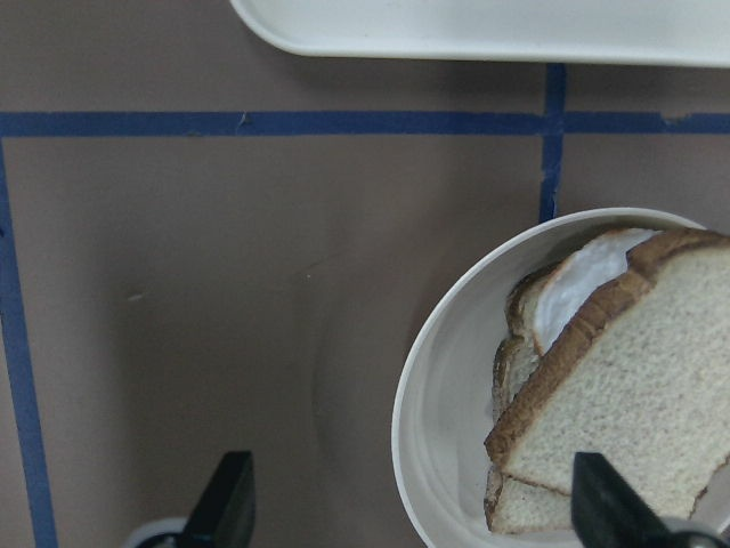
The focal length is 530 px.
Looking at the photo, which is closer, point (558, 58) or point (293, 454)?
point (558, 58)

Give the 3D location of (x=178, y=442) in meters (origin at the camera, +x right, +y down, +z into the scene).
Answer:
(-0.088, 0.077, 0.246)

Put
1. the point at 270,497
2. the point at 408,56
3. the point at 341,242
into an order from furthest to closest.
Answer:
the point at 270,497 > the point at 341,242 > the point at 408,56

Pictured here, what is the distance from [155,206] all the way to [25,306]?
0.230ft

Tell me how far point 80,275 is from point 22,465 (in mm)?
93

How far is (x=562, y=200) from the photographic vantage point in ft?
0.820

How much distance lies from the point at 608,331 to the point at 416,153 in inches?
4.31

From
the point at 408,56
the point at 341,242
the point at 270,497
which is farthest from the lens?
the point at 270,497

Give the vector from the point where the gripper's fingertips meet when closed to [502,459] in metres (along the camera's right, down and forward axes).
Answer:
(0.047, 0.023, 0.072)

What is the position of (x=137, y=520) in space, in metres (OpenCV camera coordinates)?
(-0.109, 0.116, 0.250)

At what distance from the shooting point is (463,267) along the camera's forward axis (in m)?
0.250

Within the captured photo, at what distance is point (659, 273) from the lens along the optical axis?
0.207 metres

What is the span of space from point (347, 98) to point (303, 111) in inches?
0.76

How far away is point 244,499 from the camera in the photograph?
5.35 inches

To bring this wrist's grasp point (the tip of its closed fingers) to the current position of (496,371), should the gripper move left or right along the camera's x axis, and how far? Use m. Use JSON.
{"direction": "right", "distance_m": 0.049}

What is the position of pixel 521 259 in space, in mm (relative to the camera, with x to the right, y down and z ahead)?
(71, -8, 246)

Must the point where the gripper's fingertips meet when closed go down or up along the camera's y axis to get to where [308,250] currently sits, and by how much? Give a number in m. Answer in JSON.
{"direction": "up", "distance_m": 0.069}

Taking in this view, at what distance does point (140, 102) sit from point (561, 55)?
17.8 centimetres

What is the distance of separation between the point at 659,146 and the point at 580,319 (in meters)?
0.100

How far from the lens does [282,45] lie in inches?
8.20

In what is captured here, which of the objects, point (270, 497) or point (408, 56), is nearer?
point (408, 56)

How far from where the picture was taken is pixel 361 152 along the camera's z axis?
232 mm

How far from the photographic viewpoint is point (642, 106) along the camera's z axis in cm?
24.6

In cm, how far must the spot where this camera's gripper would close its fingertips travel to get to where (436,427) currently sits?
10.0

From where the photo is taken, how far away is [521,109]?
23.8cm

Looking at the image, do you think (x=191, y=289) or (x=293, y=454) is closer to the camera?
(x=191, y=289)

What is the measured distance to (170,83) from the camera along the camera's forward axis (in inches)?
8.46
